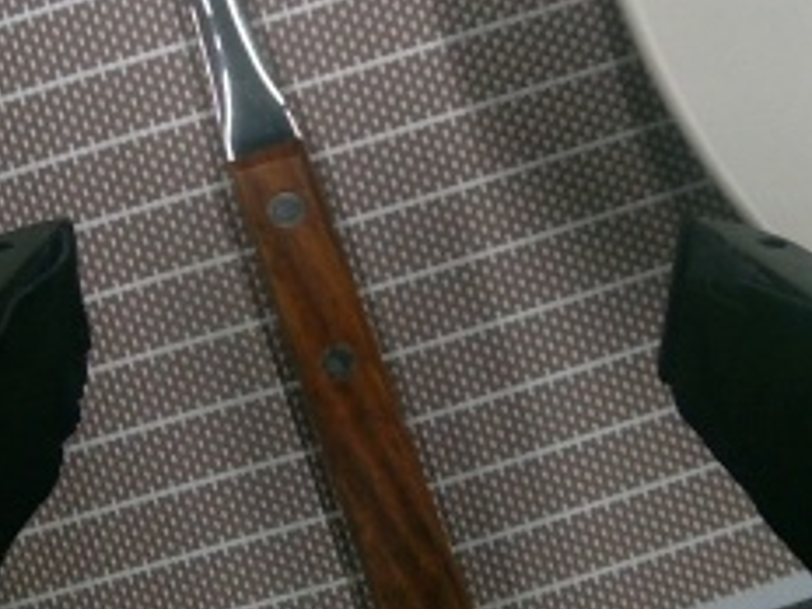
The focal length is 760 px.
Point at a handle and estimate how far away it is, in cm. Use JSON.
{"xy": [376, 477], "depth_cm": 13.1}
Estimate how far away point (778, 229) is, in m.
0.100
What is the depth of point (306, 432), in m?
0.142
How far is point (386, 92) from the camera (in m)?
0.136
